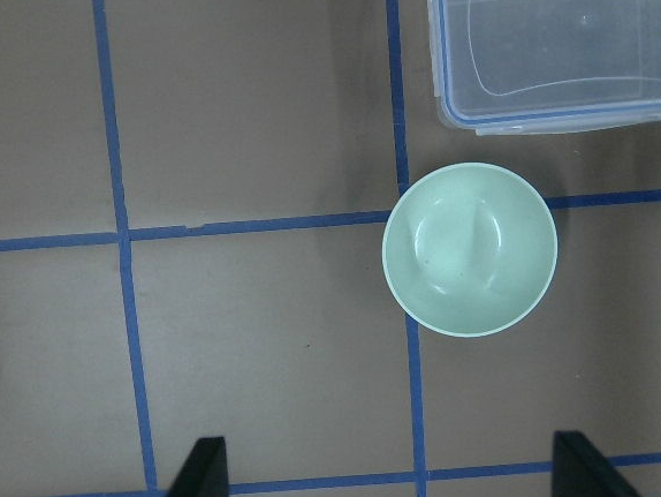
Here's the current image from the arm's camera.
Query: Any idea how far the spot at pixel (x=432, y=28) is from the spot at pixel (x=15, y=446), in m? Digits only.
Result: 0.506
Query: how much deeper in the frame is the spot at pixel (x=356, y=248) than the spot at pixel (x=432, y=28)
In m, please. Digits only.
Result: 0.090
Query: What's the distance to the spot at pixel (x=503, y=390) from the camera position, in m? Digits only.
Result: 0.477
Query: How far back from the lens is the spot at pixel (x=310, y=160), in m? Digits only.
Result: 0.460
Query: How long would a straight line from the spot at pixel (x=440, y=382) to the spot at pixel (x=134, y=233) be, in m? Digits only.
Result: 0.300
